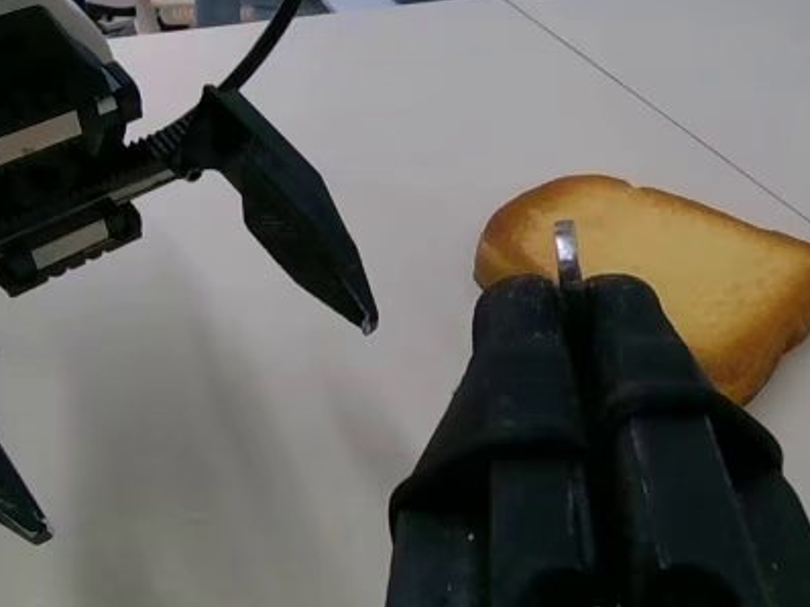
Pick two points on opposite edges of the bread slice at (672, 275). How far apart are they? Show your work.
Physical span ≈ 13.6 cm
Opposite edges: (510, 202), (805, 335)
Apparent span = √((805 - 510)² + (335 - 202)²) = 324 px
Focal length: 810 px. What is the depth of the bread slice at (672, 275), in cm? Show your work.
Distance from the camera = focal length × physical span / apparent span = 810 × 13.6 / 324 = 34.0 cm
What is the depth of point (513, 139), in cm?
46.1
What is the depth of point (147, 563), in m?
0.233
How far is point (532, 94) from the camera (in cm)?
51.4
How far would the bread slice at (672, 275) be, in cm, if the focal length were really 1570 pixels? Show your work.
Distance from the camera = focal length × physical span / apparent span = 1570 × 13.6 / 324 = 65.9 cm
